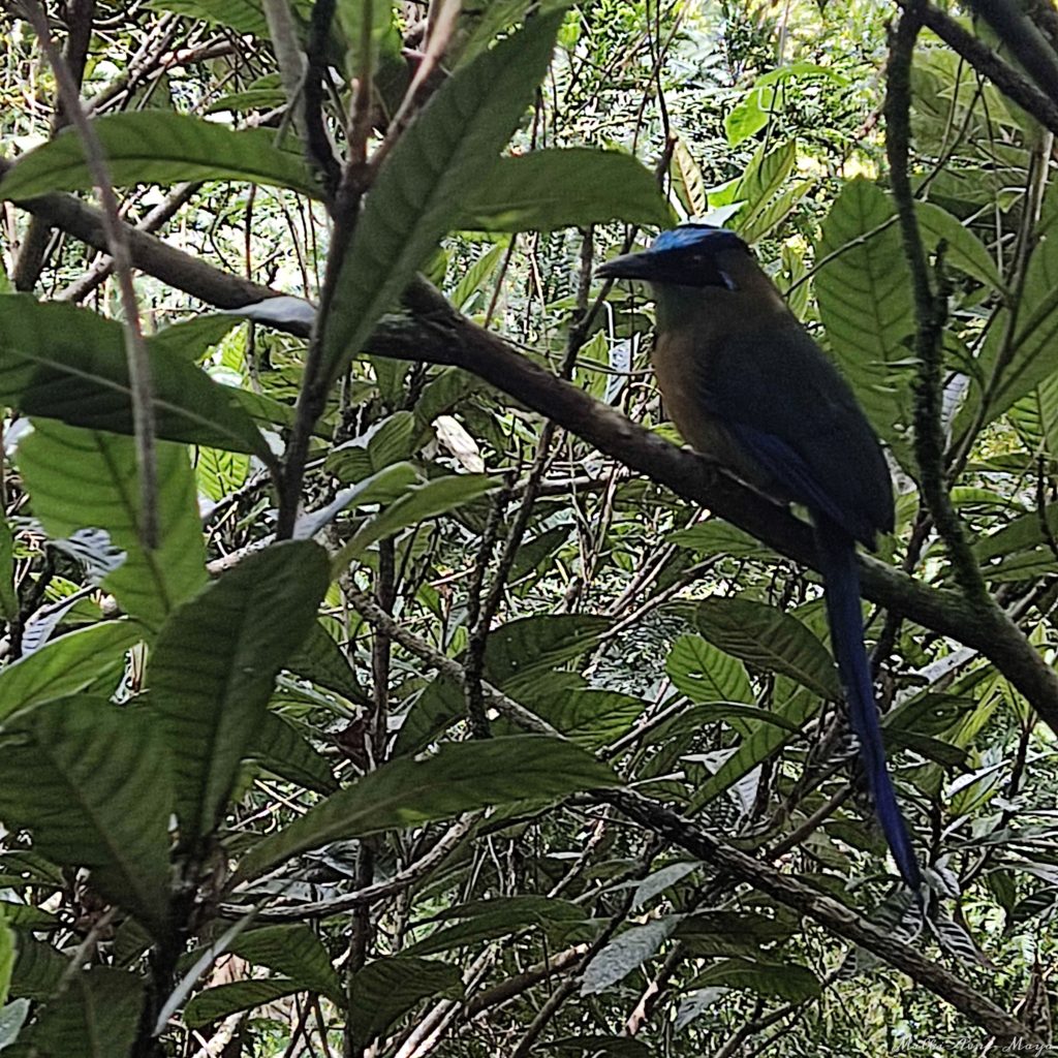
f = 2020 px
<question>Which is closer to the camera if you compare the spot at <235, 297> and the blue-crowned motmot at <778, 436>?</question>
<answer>The spot at <235, 297>.</answer>
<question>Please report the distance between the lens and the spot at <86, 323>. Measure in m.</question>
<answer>0.638 m.</answer>
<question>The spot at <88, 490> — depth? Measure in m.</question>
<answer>0.658 m.</answer>
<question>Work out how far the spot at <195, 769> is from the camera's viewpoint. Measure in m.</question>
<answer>0.629 m.</answer>
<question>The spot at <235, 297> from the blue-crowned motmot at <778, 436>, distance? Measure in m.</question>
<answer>0.477 m.</answer>
